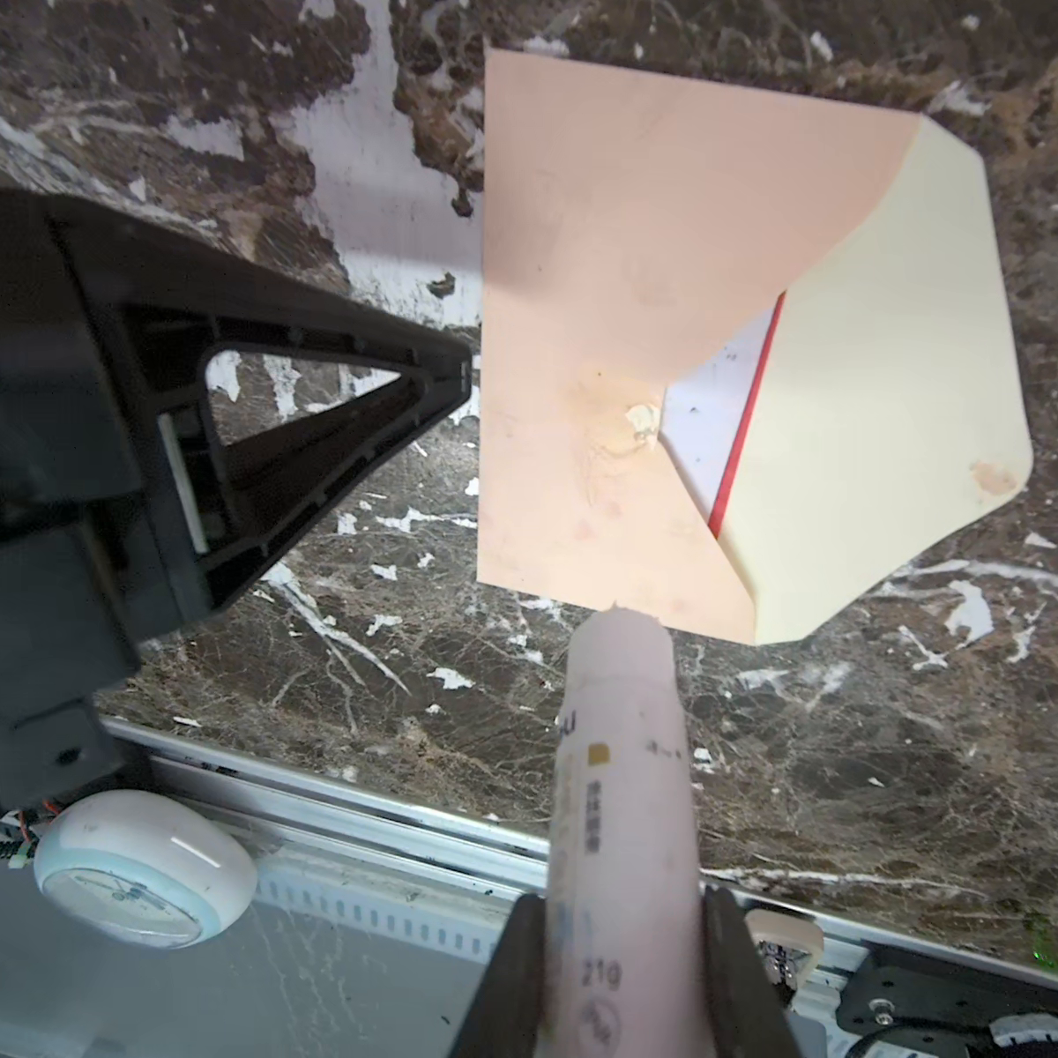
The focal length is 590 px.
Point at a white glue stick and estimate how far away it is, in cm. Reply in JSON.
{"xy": [623, 927], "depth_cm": 7.9}
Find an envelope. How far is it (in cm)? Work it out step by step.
Location: (741, 248)
Opposite edges: (750, 643), (763, 92)
Apparent size = √((763 - 750)² + (643 - 92)²) = 551 px
True size ≈ 16.8 cm
Depth = focal length × true size / apparent size = 590 × 16.8 / 551 = 18.0 cm
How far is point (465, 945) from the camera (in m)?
0.367
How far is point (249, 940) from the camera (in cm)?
40.7
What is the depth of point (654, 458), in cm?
20.3
